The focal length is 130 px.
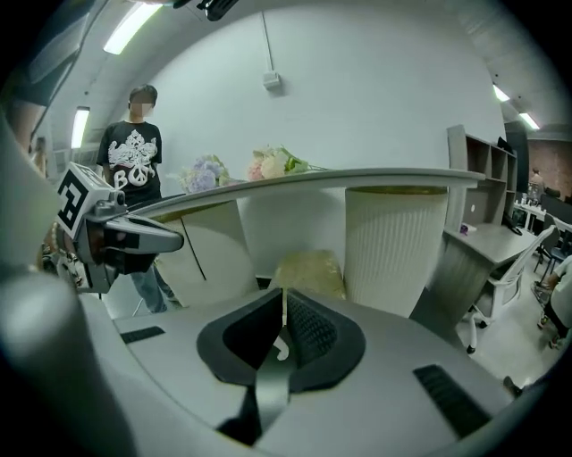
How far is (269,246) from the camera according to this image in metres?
0.842

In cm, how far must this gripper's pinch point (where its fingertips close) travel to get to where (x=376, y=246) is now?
26.3

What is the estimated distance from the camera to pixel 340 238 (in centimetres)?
71.0

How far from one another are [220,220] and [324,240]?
0.546 m

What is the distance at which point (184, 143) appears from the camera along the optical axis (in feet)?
2.440

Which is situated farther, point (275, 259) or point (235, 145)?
point (275, 259)

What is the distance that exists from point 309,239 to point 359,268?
44.5 centimetres

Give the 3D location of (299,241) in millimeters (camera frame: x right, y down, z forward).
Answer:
(80, 94, 782)

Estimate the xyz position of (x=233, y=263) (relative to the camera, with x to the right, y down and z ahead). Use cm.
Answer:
(-21.2, 15.5, 51.2)

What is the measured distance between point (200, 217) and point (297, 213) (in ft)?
1.605

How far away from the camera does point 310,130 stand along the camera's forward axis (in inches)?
22.85

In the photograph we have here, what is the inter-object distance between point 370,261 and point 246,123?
33.55 inches

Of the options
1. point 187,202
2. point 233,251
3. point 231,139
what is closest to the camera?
point 187,202

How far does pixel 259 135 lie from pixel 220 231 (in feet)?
1.803

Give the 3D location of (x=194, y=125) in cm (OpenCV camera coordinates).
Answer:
(-62.9, -68.7, 68.9)

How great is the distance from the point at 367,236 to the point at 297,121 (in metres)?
0.636

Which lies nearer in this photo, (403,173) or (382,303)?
(403,173)

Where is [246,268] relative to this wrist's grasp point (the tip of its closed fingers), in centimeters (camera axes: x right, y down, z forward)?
(-17.5, 14.2, 47.7)

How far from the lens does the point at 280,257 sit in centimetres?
84.6

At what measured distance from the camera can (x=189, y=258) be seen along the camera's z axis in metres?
0.370

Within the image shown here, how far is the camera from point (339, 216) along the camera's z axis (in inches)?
26.93

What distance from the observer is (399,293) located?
254 millimetres

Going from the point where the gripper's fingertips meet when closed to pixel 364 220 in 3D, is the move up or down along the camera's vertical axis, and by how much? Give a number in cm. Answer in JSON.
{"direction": "up", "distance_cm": 6.3}

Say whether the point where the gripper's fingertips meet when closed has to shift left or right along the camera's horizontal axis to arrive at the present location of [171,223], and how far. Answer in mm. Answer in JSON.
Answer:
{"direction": "left", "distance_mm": 328}

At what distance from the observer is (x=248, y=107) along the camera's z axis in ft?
1.958

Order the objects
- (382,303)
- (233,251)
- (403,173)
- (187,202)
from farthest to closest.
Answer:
1. (233,251)
2. (382,303)
3. (187,202)
4. (403,173)

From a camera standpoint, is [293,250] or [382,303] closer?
[382,303]
